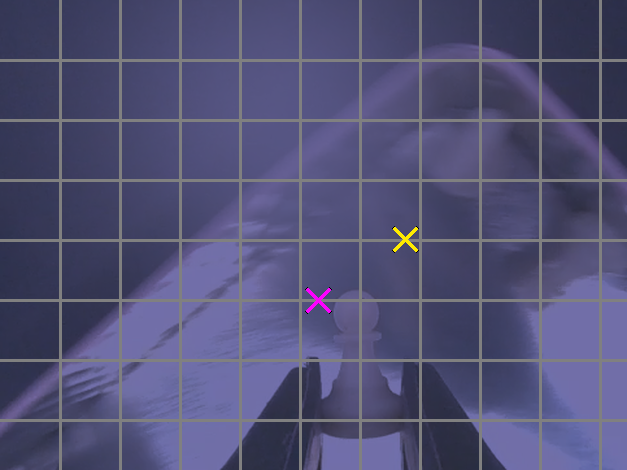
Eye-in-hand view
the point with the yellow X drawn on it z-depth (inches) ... 5.2
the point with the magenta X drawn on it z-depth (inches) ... 5.5
